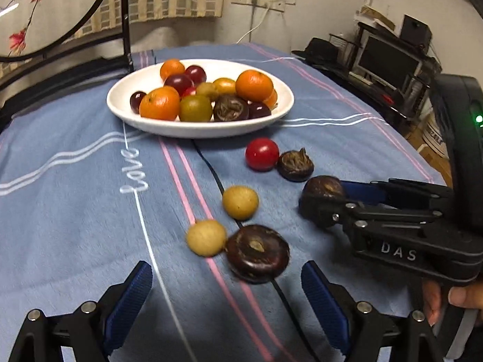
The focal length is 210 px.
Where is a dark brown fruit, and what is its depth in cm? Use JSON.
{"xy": [258, 254], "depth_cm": 12.8}
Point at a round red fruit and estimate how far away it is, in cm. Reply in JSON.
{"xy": [262, 152], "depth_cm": 18.5}
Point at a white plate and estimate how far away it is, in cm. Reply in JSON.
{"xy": [147, 79], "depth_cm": 28.7}
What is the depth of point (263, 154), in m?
0.186
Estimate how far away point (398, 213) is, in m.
0.092
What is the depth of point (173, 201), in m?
0.170
